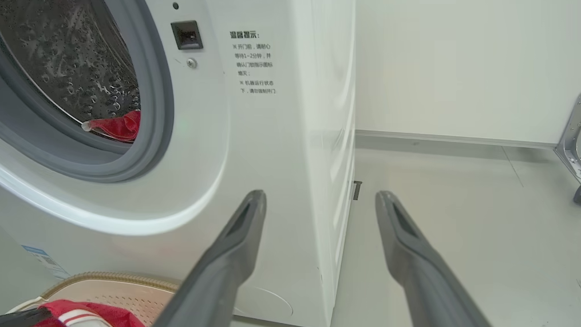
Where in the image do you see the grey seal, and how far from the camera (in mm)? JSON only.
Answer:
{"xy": [157, 110], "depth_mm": 287}

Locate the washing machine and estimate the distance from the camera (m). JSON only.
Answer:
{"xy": [264, 156], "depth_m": 0.267}

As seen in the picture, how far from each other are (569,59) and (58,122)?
1.002 meters

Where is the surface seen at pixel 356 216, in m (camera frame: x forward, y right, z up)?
(0.683, 0.163, -0.128)

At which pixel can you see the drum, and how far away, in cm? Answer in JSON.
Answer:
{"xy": [58, 41], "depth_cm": 56.7}

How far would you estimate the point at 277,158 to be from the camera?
265 mm

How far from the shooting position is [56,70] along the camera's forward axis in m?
0.547

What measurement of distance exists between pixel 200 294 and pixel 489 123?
2.897ft

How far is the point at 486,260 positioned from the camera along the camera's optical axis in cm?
53.5

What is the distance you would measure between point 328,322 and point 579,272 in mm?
509

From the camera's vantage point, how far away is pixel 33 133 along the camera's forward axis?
1.282 feet

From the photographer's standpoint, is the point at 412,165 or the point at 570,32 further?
the point at 412,165

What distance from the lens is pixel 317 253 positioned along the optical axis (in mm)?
331

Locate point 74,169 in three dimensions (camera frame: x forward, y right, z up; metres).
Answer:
(0.375, -0.276, -0.007)

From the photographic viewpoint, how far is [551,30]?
1.925ft

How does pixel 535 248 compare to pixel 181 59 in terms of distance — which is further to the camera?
pixel 535 248

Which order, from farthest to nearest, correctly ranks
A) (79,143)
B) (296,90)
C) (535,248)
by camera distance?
(535,248), (79,143), (296,90)

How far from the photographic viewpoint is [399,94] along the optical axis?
2.520 feet

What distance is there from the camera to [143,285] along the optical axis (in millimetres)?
426

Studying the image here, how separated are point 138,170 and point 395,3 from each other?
25.18 inches
